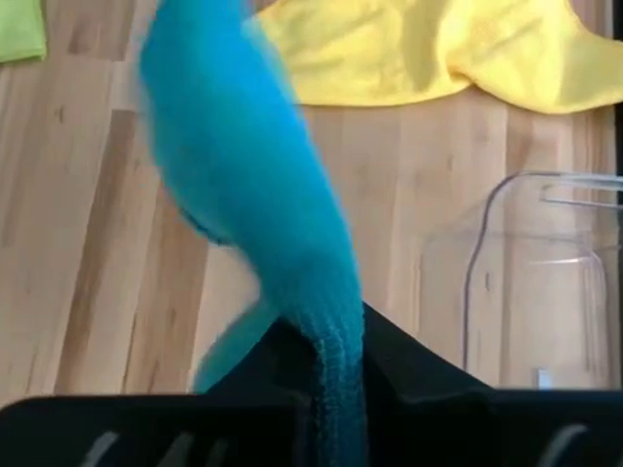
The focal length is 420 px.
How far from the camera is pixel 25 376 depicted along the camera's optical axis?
26.9 cm

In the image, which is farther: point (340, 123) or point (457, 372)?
point (340, 123)

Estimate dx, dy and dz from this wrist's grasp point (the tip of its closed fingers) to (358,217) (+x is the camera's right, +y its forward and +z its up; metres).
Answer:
(0.032, 0.212, 0.031)

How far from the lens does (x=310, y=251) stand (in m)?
0.089

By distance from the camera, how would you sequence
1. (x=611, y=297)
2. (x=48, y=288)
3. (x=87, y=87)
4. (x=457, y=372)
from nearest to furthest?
(x=457, y=372) < (x=48, y=288) < (x=87, y=87) < (x=611, y=297)

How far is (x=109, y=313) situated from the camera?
0.932 ft

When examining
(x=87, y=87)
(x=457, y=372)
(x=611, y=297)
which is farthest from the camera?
(x=611, y=297)

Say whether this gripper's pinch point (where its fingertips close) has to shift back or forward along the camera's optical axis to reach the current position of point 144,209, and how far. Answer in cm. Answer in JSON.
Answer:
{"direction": "forward", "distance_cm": 19.0}

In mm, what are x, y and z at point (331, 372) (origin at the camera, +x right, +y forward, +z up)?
(3, 75, -25)

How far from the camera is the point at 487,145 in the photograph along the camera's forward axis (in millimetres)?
346

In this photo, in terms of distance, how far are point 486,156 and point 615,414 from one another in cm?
33.6

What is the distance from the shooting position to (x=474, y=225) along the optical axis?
1.094 ft

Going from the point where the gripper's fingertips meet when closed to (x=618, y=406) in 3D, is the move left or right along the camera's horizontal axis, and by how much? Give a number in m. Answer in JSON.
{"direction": "right", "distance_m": 0.022}

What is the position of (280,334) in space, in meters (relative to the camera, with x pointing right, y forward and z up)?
(-0.006, 0.078, -0.019)

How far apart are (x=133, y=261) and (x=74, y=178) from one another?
0.248 ft

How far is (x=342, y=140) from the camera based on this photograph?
33.0cm

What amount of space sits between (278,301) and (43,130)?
0.299 metres

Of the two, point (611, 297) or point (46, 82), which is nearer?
point (46, 82)

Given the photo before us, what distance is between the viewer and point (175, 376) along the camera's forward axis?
0.932 ft

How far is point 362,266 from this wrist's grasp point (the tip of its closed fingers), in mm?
209

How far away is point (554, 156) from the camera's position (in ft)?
1.158

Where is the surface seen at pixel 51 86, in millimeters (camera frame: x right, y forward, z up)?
(-197, 305, 111)

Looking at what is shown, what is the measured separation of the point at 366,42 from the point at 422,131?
85 millimetres

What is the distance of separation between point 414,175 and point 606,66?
18.0 cm

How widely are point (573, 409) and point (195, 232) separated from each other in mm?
286

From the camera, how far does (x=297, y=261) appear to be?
3.48 inches

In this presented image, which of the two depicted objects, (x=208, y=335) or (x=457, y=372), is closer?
(x=457, y=372)
